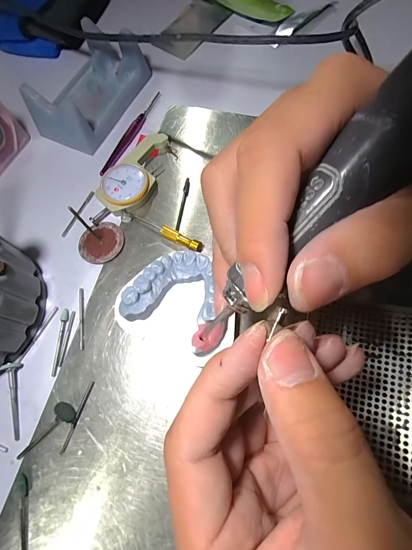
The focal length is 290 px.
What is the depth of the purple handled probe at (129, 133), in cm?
25.5
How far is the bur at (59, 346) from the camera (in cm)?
19.8
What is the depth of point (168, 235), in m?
0.21
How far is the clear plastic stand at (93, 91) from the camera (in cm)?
25.5
